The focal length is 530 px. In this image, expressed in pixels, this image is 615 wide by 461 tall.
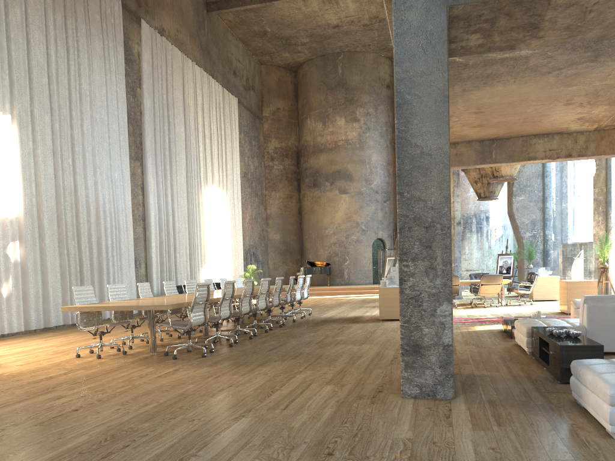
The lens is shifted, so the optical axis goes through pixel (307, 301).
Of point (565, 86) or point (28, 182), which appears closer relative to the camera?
point (565, 86)

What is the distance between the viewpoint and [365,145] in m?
25.7

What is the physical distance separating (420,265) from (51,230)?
32.5ft

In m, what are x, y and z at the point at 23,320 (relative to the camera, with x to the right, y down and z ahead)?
(-5.83, 0.39, 10.82)

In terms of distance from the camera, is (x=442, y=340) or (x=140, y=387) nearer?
(x=442, y=340)

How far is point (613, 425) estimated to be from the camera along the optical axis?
3359 millimetres

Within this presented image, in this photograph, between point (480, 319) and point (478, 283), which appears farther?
point (478, 283)

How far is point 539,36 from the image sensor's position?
4946 millimetres

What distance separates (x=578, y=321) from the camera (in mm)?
6782

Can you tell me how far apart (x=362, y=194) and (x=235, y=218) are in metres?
6.88

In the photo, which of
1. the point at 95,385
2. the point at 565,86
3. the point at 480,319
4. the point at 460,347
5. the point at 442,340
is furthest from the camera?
the point at 480,319

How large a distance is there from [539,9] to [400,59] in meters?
1.22

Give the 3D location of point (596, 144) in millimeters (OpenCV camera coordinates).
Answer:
(6023, -3269, 10992)

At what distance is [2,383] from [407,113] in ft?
16.8

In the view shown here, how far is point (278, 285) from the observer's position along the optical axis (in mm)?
10837

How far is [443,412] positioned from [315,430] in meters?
1.07

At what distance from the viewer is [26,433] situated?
3927mm

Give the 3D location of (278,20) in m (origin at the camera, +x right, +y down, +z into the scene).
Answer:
(-1.18, -11.71, 21.92)

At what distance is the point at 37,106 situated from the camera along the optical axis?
11.3 metres

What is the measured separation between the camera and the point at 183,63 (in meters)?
18.0

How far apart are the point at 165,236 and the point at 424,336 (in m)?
13.4

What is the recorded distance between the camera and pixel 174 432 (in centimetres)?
383

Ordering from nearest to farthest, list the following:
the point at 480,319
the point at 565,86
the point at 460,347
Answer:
the point at 460,347
the point at 565,86
the point at 480,319
